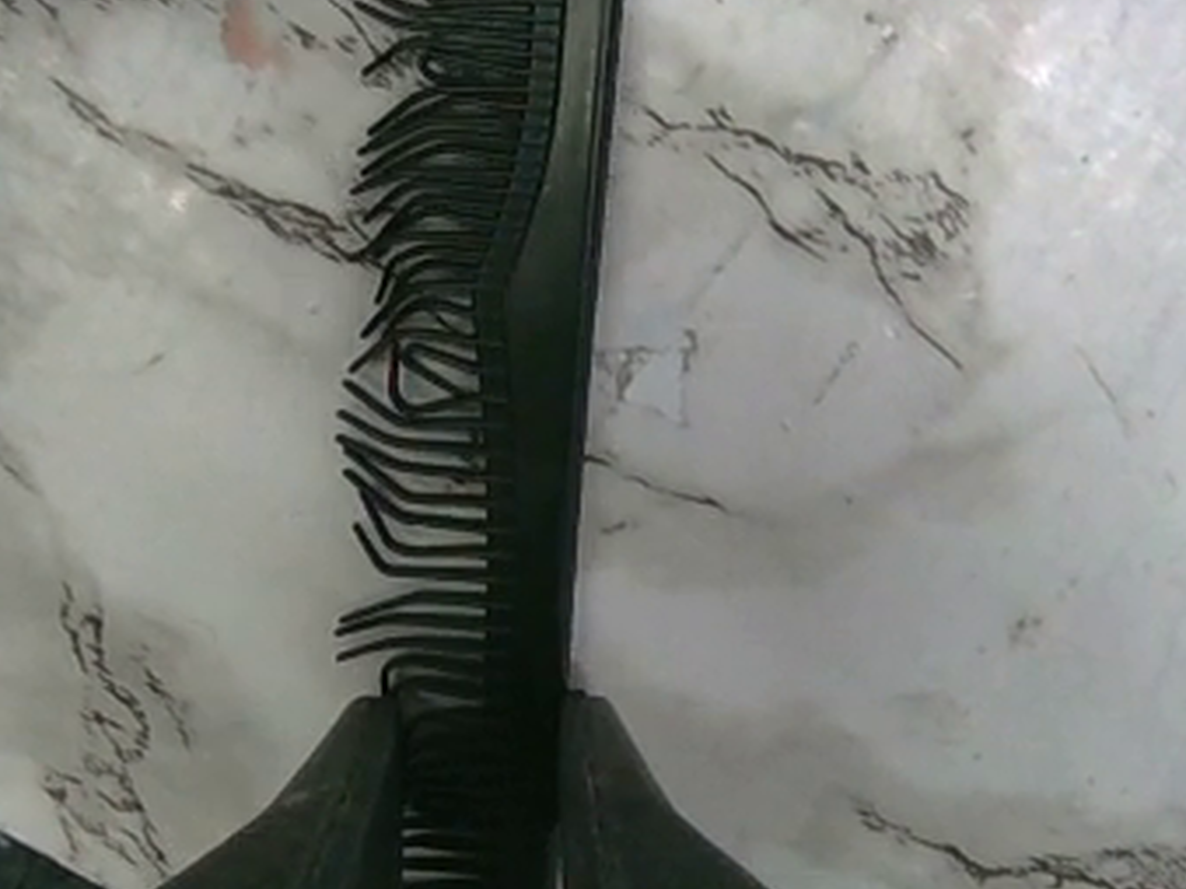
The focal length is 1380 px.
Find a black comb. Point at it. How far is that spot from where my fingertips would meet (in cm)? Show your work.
Where the fingertips would meet: at (488, 728), depth: about 14.9 cm
Black comb: at (519, 225), depth: about 12.9 cm
Ahead = object depth - fingertip depth = 12.9 - 14.9 = -2.0 cm
Right of the fingertips: about 0.4 cm
Down from the fingertips: about -5.0 cm
Distance = sqrt(ahead^2 + right^2 + down^2) = sqrt((-2.0)^2 + 0.4^2 + (-5.0)^2) = 5.4 cm
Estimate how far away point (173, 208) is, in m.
0.131
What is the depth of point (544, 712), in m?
0.148
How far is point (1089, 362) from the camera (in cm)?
13.7
